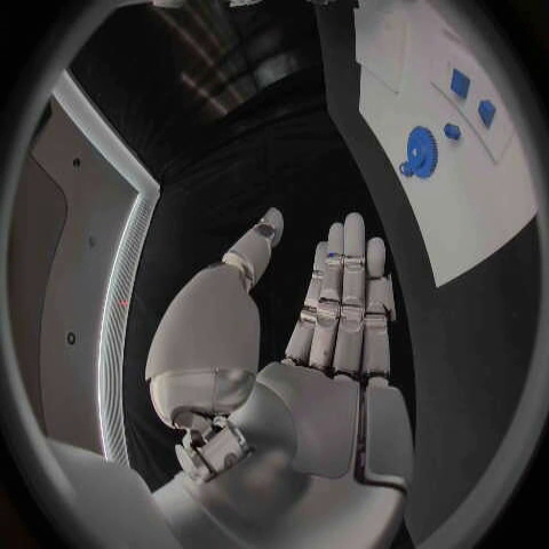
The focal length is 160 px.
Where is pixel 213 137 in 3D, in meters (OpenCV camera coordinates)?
(-0.517, -0.892, 1.028)

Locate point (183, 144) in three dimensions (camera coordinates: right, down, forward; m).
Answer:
(-0.807, -0.900, 1.032)

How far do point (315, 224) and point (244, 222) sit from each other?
34.3 cm

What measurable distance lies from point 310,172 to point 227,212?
469 mm

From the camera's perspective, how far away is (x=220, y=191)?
2.870ft

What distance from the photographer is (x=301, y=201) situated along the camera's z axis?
670 millimetres

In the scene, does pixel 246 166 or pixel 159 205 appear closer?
pixel 246 166

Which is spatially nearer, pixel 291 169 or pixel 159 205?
pixel 291 169

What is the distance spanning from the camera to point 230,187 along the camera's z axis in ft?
2.79

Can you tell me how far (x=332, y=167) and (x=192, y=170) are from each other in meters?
1.10

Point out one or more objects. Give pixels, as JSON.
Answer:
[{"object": "gear", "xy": [419, 151]}]

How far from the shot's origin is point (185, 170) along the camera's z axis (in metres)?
1.15

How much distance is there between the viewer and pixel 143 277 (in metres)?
0.98

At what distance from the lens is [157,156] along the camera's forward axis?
3.439 feet

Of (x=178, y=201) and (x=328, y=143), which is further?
(x=178, y=201)

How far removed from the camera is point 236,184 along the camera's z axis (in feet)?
2.76

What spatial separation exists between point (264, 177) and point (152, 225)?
3.661 ft

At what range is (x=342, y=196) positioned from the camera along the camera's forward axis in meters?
0.61
